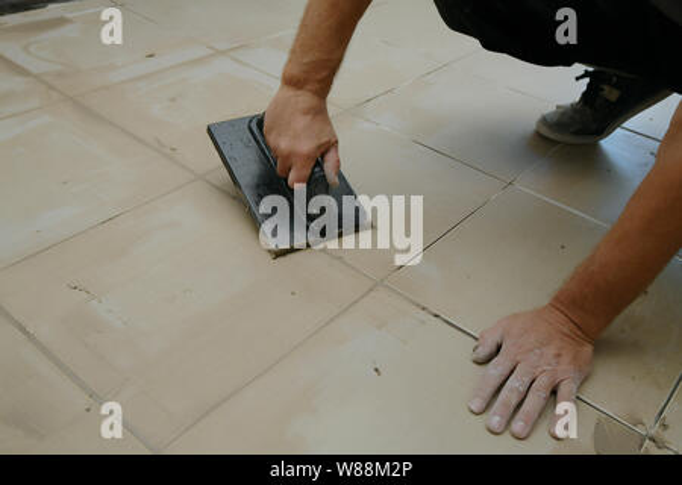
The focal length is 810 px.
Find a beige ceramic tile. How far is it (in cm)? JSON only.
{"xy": [367, 394], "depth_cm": 97.6}
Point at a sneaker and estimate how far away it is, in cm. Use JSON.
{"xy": [599, 108], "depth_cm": 140.9}
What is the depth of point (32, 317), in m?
1.021
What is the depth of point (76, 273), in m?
1.080
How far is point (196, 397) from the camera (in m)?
0.956
